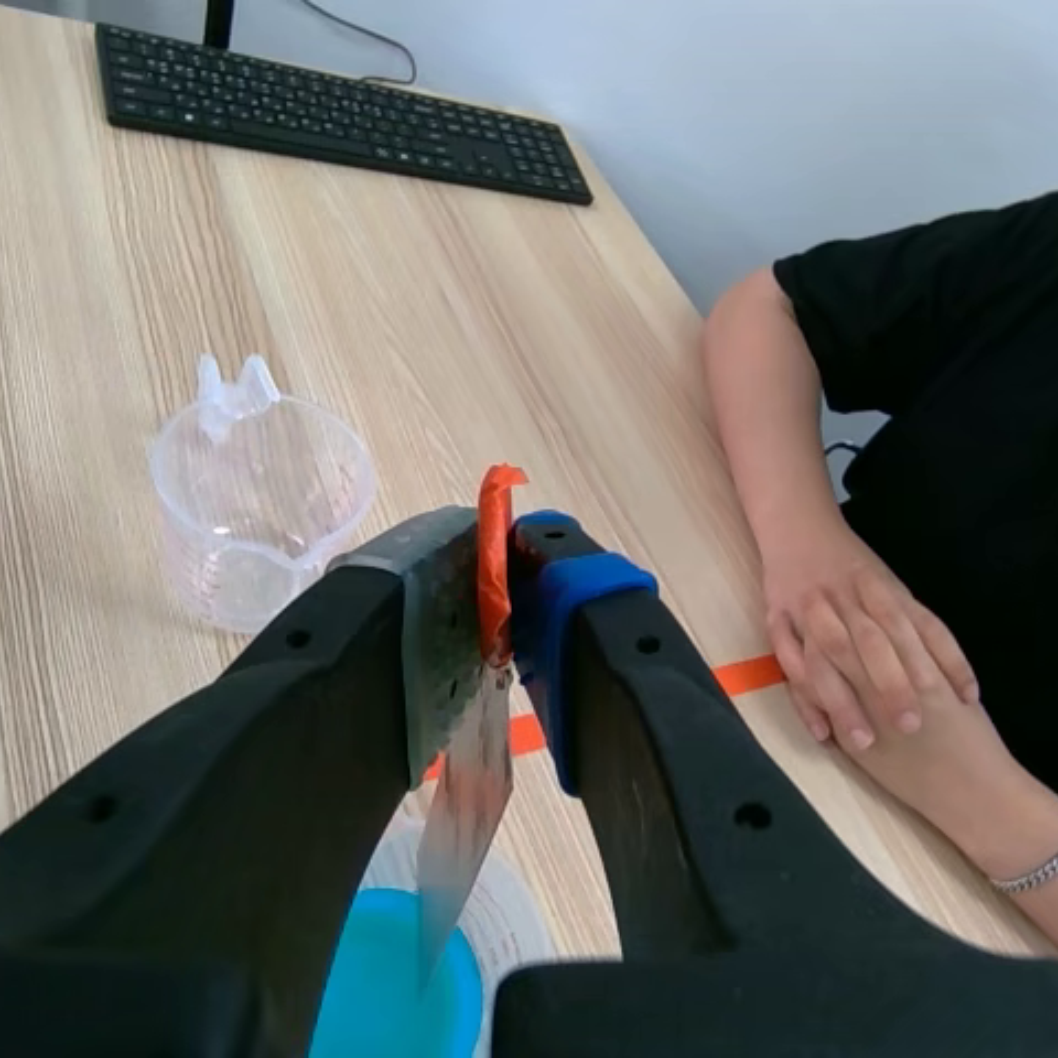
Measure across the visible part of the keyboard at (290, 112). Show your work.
True size ≈ 40.9 cm
Opposite edges: (101, 73), (582, 174)
Size in the image = √((582 - 101)² + (174 - 73)²) = 491 px
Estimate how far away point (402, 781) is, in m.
0.11
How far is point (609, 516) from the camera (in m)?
0.57
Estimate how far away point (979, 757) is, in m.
0.49
